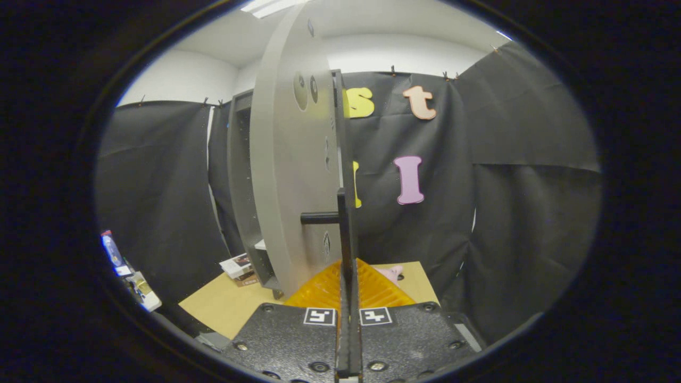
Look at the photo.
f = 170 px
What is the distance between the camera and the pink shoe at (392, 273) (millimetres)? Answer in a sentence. From where the picture was taken, the pink shoe at (392, 273) is about 740 mm away.
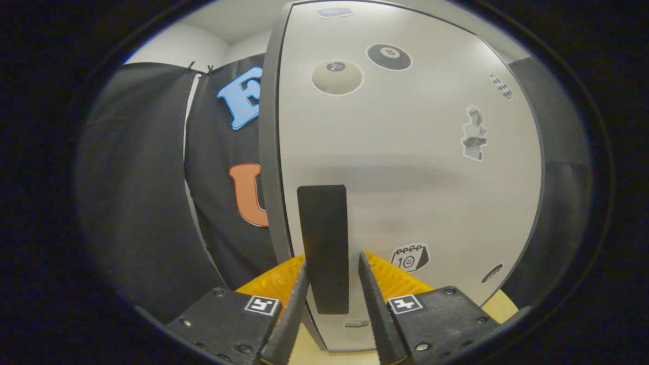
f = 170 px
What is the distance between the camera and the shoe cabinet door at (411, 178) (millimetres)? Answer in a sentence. From where the picture was taken, the shoe cabinet door at (411, 178) is about 140 mm away.
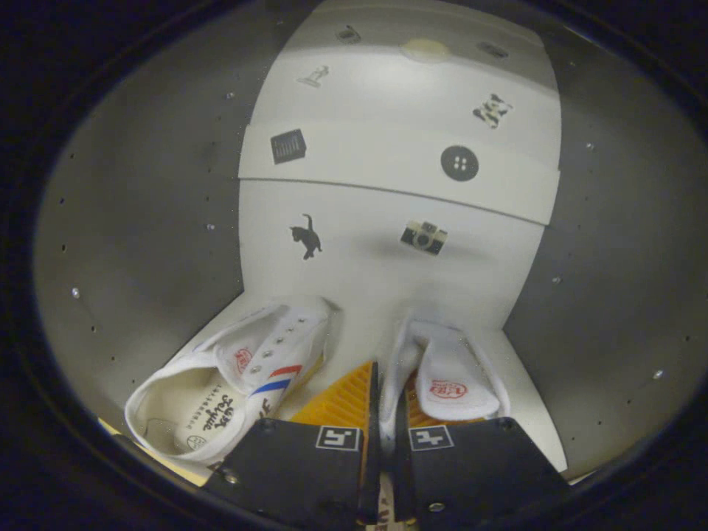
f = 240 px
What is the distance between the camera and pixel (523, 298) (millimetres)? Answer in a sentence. From where the picture was taken, pixel (523, 298) is about 219 mm away.
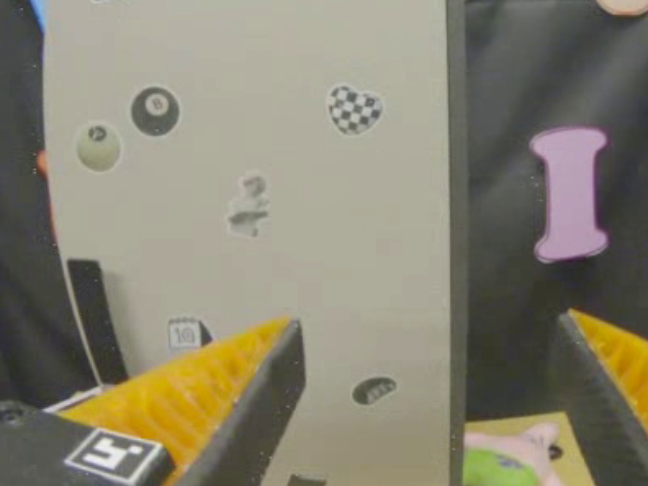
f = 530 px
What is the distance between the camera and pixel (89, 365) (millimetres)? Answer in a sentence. From where the picture was taken, pixel (89, 365) is about 1135 mm away.
